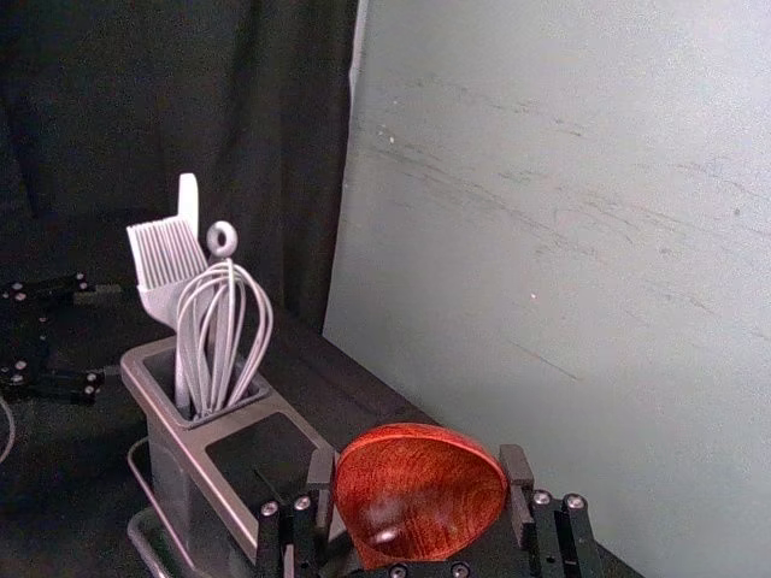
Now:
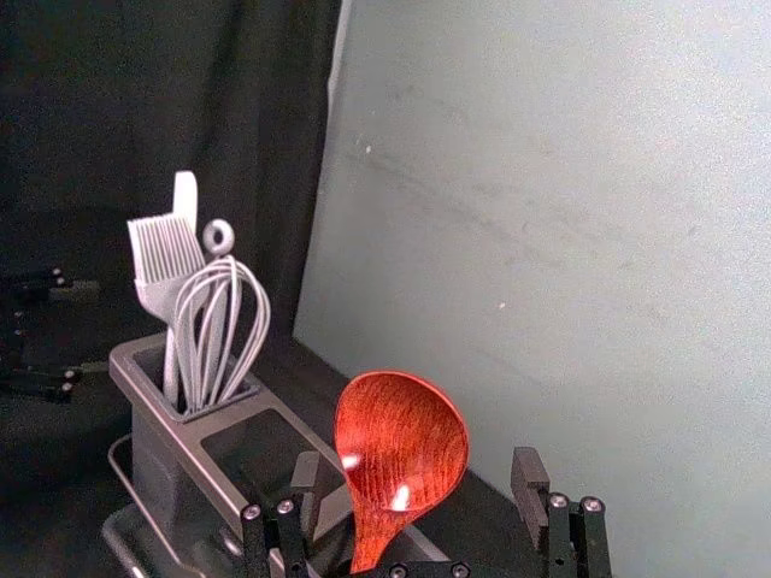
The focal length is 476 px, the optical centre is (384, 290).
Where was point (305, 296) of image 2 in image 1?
[333, 291]
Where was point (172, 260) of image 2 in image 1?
[174, 264]
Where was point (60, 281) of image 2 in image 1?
[83, 285]
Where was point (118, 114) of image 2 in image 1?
[143, 118]
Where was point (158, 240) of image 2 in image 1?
[158, 244]
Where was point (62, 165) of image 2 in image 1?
[92, 170]
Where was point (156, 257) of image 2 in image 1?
[156, 261]
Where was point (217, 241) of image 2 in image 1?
[221, 243]
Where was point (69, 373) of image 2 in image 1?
[91, 377]
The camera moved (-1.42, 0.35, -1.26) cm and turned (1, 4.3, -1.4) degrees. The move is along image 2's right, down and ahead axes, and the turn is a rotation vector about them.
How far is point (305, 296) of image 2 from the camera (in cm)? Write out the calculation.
In image 1: (333, 291)
Lens distortion: small
With the camera's turn undone = (333, 291) rotated by (-1, -4.3, 1.4) degrees = (296, 298)
Disparity in x = 296 - 305 = -9 px, too small to triangulate
Estimated depth ≈ 101.0 cm
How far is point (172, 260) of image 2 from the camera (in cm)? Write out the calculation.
In image 1: (174, 264)
Lens distortion: small
With the camera's turn undone = (174, 264) rotated by (-1, -4.3, 1.4) degrees = (131, 266)
Disparity in x = 131 - 172 = -41 px
Pixels from centre = 131 - 384 = -253 px
Depth = (focal length · move right - pixels from centre · move ahead) / disparity = (476 · (-1.42) - (-253) · (-1.26)) / (-41) = (-675.92 - 318.78) / (-41) = -994.7 / (-41) = 24.3 cm
